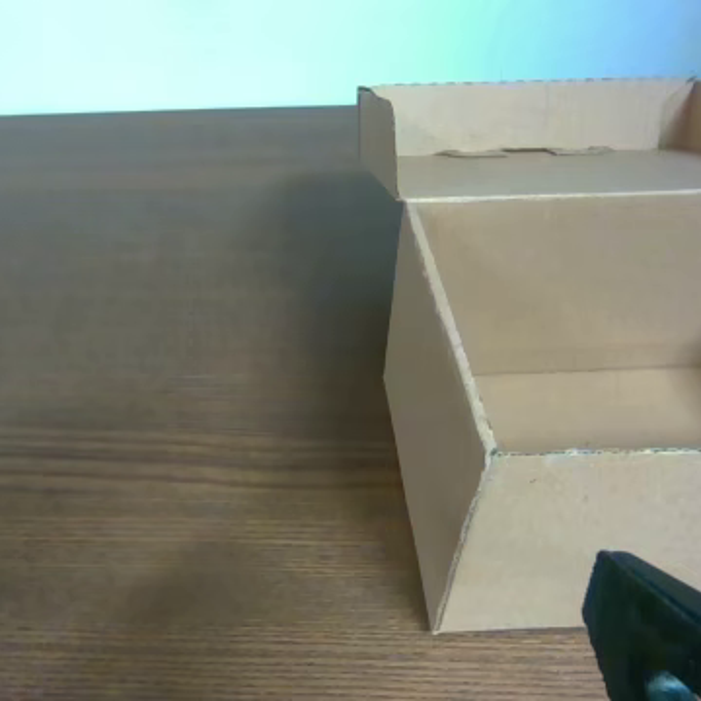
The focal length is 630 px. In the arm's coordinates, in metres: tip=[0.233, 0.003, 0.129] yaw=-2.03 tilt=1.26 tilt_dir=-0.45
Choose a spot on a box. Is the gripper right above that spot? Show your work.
Box: pixel (649, 376)
Where the gripper would land: below the image
Error right in the image ≈ 0.180 m
Error up in the image ≈ 0.183 m
Image right, in the arm's axes = (cos(yaw), sin(yaw)) = (cos(-2.03), sin(-2.03)) = (-0.443, -0.896)
Image up, in the arm's axes = (-sin(yaw), cos(yaw)) = (0.896, -0.443)
Move = error right · image right + error up · image up = 0.180 · (-0.443, -0.896) + 0.183 · (0.896, -0.443) = (0.084, -0.242) m
Target = tip + move = (0.233, 0.003) + (0.084, -0.242) = (0.317, -0.239) m
Length of the move = √(0.084² + (-0.242)²) = 0.256 m
Lined up (within 0.02 m)? 0.256 ≥ 0.02, so no
